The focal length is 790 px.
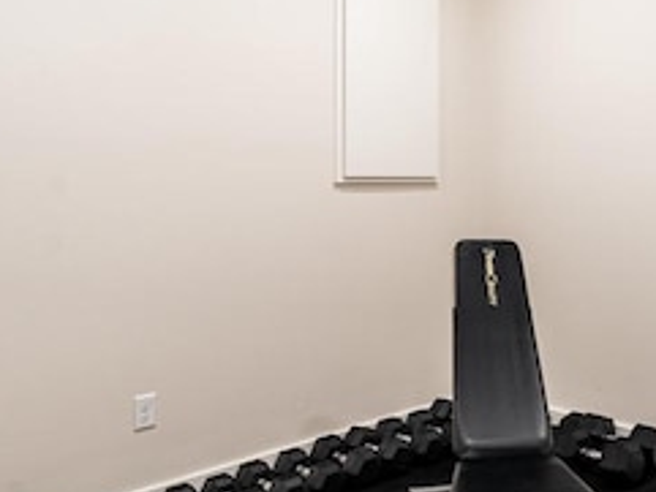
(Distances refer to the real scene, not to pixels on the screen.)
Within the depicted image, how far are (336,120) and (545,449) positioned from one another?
1.76m

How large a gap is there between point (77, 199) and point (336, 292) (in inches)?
44.4

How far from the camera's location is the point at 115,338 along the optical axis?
3075 millimetres

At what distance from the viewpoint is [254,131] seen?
3323 mm

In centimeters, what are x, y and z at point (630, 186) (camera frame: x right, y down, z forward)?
(134, -26, 330)

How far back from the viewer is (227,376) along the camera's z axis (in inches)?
131

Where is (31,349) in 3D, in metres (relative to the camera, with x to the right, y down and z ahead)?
(-0.90, 0.32, 2.92)

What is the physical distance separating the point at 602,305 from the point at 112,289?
2.01 m

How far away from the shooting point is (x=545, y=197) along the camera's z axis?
12.1 feet

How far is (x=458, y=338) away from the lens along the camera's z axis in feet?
8.64

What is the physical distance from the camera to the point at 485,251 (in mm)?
2758

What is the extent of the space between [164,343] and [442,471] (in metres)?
1.25

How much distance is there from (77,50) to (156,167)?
47 cm

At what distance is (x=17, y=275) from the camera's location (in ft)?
9.42

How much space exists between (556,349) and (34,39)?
250 centimetres

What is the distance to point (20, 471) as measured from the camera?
292cm

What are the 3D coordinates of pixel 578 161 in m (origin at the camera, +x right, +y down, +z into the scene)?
(1.17, -0.39, 3.52)

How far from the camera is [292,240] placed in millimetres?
3453
